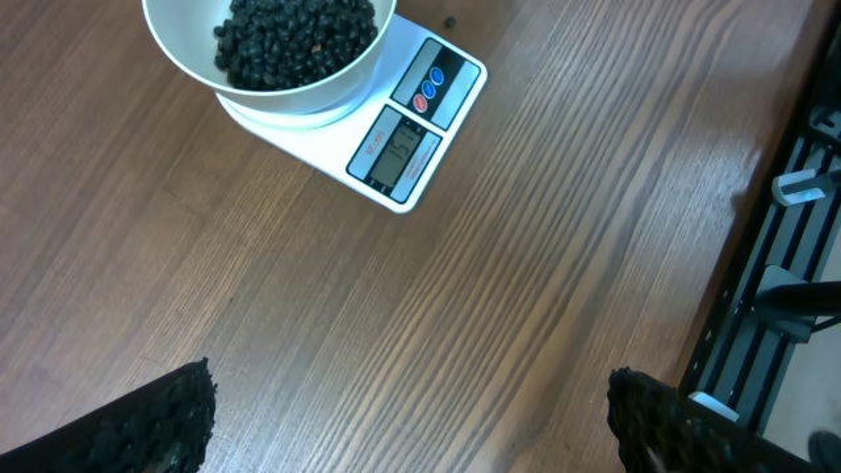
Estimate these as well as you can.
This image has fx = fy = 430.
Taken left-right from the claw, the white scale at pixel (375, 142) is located 4 cm to the left.
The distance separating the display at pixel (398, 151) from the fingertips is 28 cm.
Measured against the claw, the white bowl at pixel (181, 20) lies left.
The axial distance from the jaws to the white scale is 27 cm.
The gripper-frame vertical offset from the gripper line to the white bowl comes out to 8 cm up.
